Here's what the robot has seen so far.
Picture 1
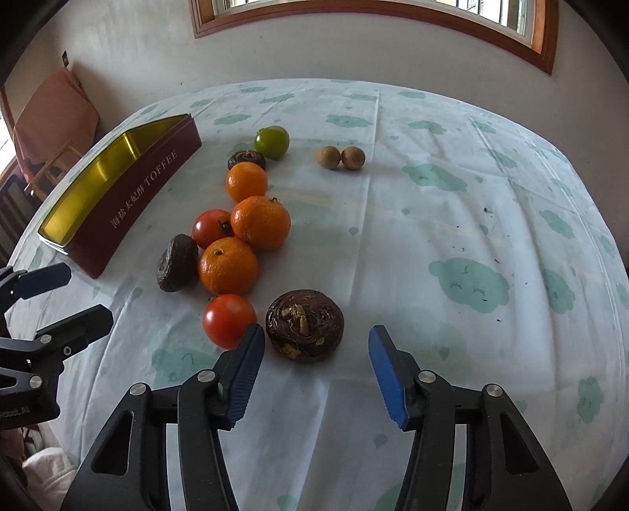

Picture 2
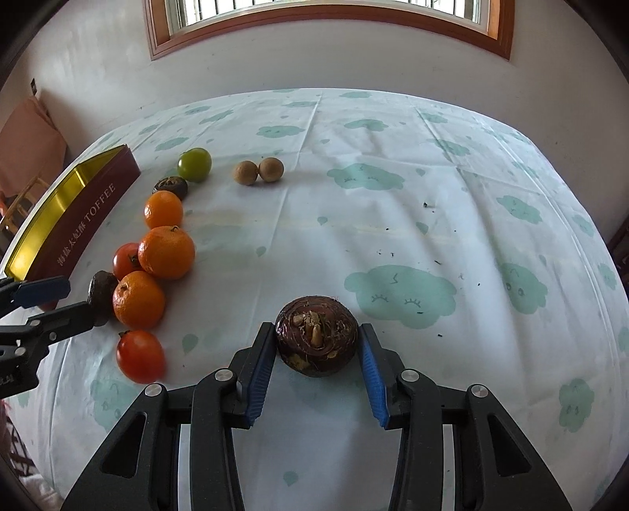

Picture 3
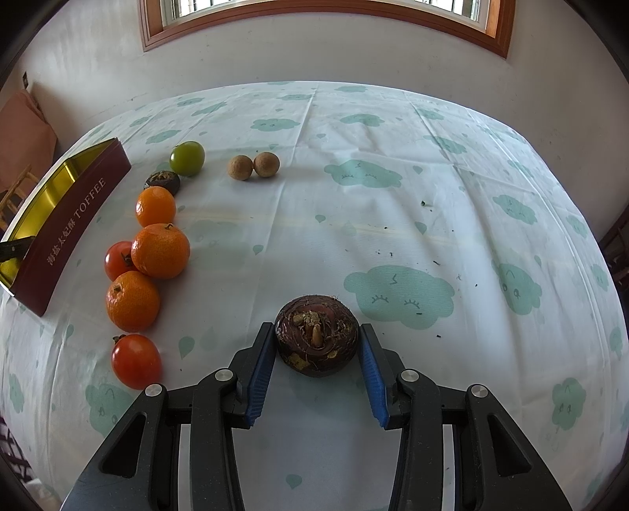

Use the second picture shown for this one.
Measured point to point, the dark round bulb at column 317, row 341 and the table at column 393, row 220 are 11.5cm apart.
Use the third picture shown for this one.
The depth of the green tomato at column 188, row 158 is 18.7cm.
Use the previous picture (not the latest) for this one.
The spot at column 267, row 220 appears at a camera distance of 17.6cm.
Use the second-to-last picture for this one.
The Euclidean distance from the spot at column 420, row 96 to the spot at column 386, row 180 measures 78.5cm.
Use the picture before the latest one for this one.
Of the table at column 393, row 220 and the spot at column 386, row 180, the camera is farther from the spot at column 386, row 180.
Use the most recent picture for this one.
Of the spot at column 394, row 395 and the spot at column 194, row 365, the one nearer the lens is the spot at column 394, row 395.
